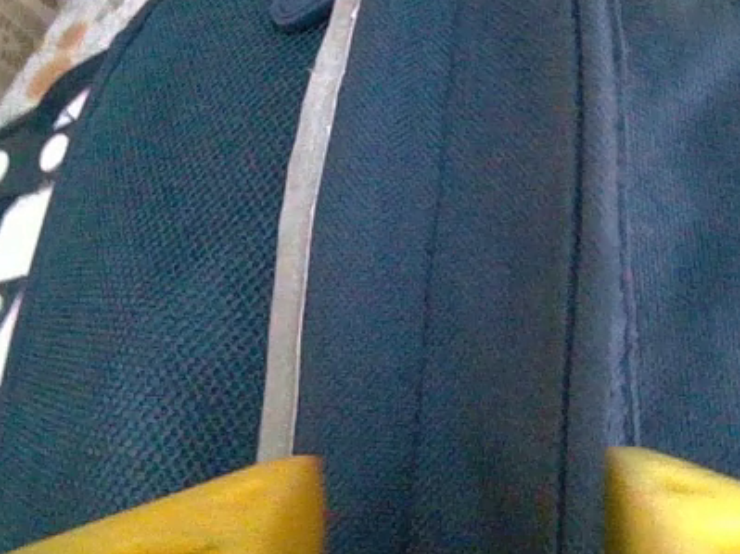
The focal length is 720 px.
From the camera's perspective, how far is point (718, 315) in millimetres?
116

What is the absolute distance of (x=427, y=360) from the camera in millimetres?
114

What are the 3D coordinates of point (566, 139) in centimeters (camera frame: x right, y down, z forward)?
(3.0, -2.1, 10.6)

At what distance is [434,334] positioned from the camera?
4.52 inches

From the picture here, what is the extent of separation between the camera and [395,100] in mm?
131

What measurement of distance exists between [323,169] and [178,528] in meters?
0.067

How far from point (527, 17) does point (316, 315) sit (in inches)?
2.44

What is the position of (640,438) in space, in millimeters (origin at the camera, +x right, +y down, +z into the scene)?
(42, 25, 111)

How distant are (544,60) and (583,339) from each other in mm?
48

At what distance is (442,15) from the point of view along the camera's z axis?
0.136 metres

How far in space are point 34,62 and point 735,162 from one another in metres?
0.556

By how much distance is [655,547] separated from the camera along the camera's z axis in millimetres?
70

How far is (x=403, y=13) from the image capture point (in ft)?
0.451

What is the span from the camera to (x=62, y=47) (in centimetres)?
55.1

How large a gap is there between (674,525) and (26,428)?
0.436 ft

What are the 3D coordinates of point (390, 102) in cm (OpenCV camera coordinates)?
(0.4, -3.2, 13.1)

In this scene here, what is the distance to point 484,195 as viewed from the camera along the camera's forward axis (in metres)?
0.116
